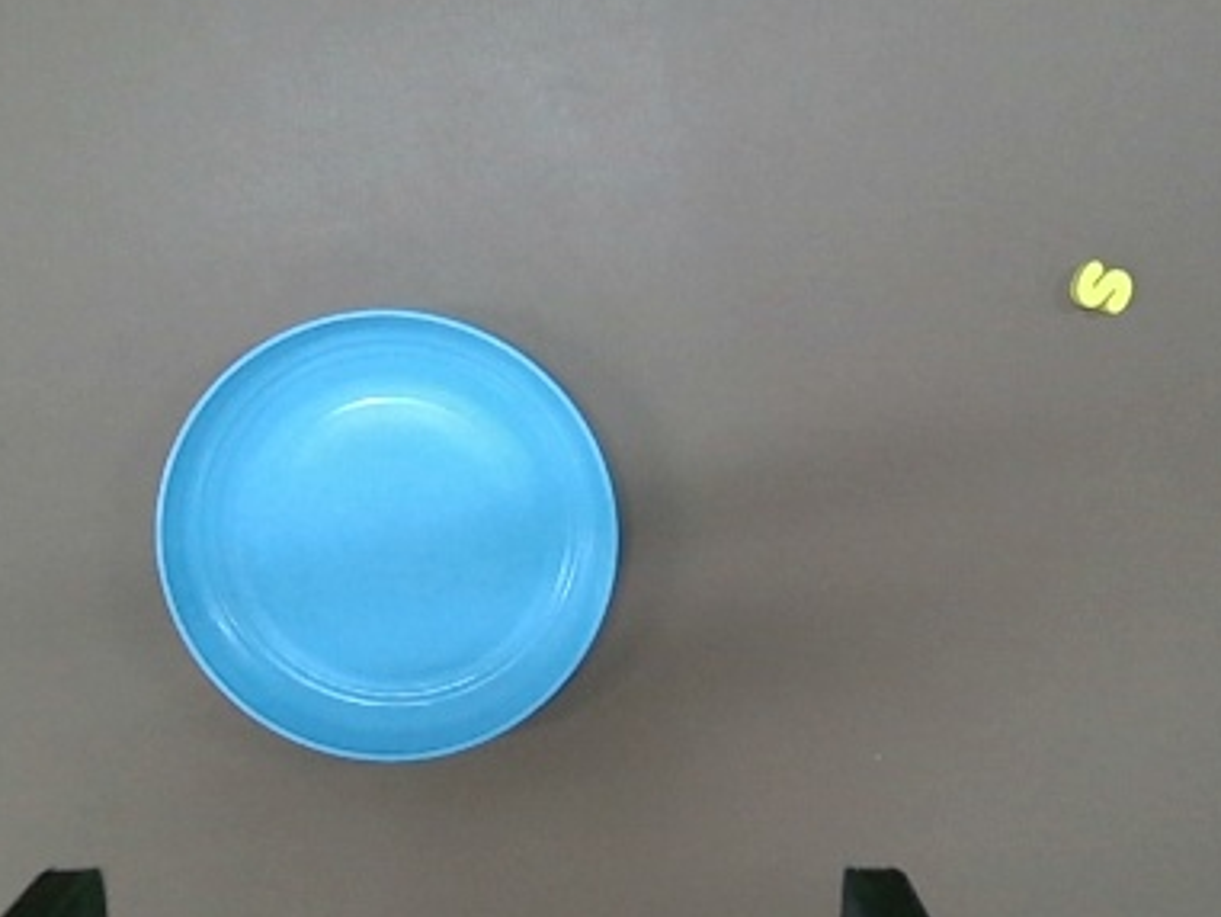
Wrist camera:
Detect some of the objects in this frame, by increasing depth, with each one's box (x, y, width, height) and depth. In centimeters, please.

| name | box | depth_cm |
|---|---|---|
| yellow letter | [1070, 260, 64, 57] | 54.6 |
| blue plate | [157, 311, 462, 449] | 55.0 |

